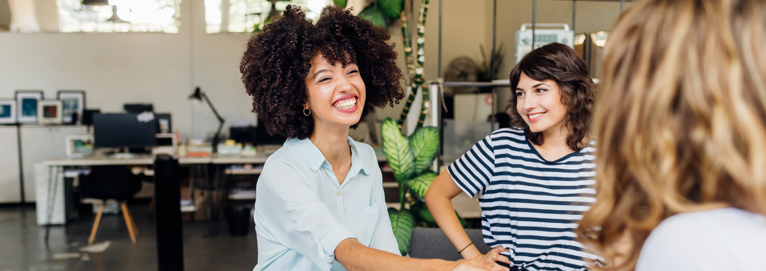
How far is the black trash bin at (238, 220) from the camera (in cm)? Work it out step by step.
Edge pixels: (238, 205), (238, 236)
Physical size ≈ 31.2 cm
Size in the image = 236 − 205 = 31 px
Focal length ≈ 450 px
Depth = focal length × physical size / size in the image = 450 × 31.2 / 31 = 452.9 cm
